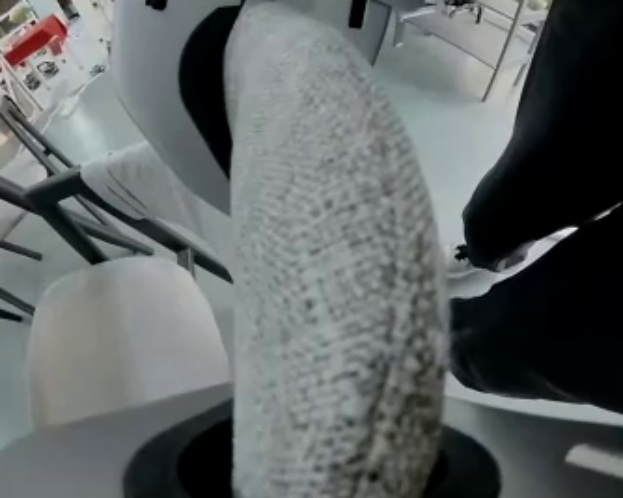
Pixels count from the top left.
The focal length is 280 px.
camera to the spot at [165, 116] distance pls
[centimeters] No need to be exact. Estimated at 8 cm.
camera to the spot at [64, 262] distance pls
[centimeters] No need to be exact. It's about 104 cm away.
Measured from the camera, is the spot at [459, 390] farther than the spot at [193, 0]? yep
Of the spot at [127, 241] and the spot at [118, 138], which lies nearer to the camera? It looks like the spot at [127, 241] is nearer.
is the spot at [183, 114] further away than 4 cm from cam yep
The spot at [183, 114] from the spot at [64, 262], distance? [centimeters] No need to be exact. approx 146 cm
